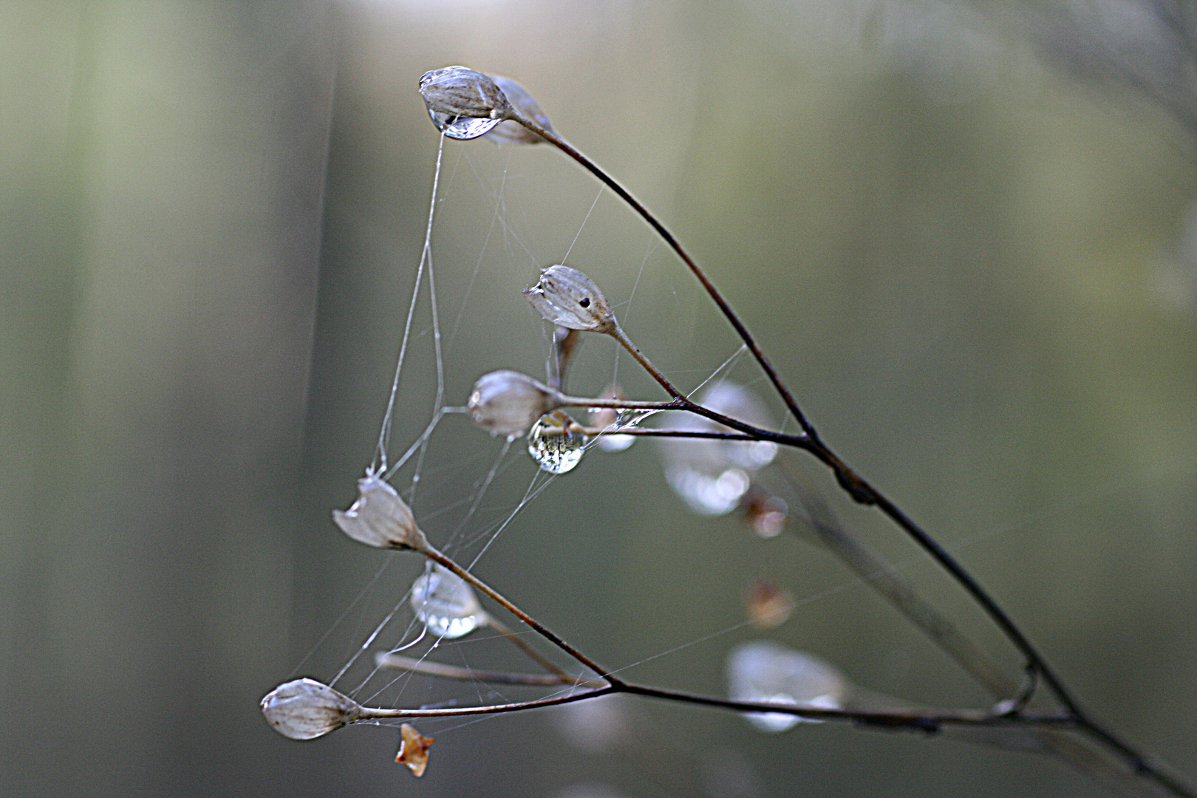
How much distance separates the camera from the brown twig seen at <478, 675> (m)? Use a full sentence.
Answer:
The camera is separated from the brown twig seen at <478, 675> by 0.047 m.
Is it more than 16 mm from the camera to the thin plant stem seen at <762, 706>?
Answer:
Yes
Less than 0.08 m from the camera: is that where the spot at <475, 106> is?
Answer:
Yes
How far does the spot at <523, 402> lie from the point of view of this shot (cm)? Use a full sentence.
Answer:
The spot at <523, 402> has a depth from the camera of 3.6 cm.
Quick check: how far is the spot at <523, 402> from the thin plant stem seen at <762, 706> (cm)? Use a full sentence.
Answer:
The vector from the spot at <523, 402> to the thin plant stem seen at <762, 706> has a length of 1.6 cm.
